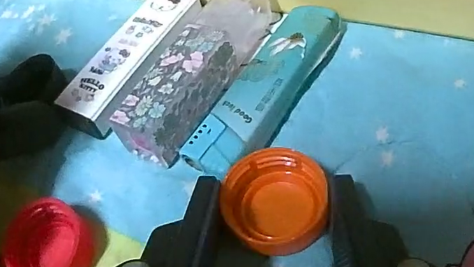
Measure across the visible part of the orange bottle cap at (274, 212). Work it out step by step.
Actual size ≈ 3.0 cm
Edges: (274, 148), (274, 254)
Size in pixels = 254 - 148 = 106 px
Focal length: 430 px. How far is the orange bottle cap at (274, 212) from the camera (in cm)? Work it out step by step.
Distance = focal length * actual size / size in pixels = 430 * 3.0 / 106 = 12.2 cm
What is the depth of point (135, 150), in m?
0.143
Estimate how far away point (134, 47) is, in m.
0.169
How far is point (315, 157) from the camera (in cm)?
13.7
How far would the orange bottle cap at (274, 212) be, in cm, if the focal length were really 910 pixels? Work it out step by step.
Distance = focal length * actual size / size in pixels = 910 * 3.0 / 106 = 25.8 cm
